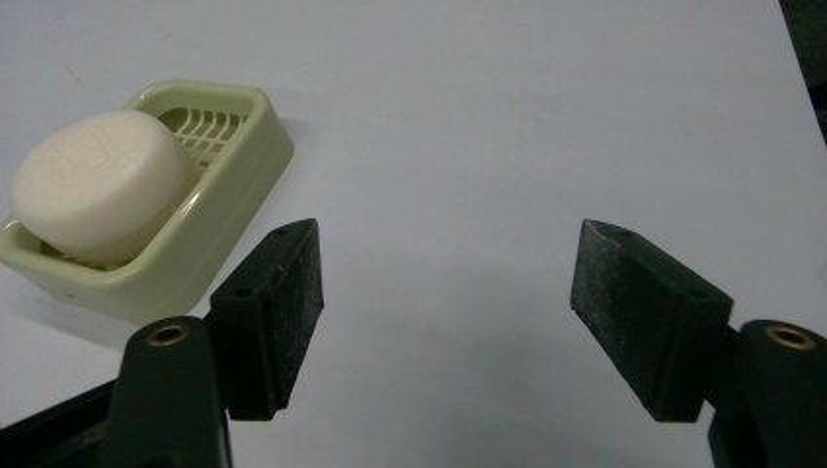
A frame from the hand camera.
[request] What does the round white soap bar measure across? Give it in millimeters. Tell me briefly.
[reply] Something like 62 millimeters.
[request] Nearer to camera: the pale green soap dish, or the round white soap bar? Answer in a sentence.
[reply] It's the round white soap bar.
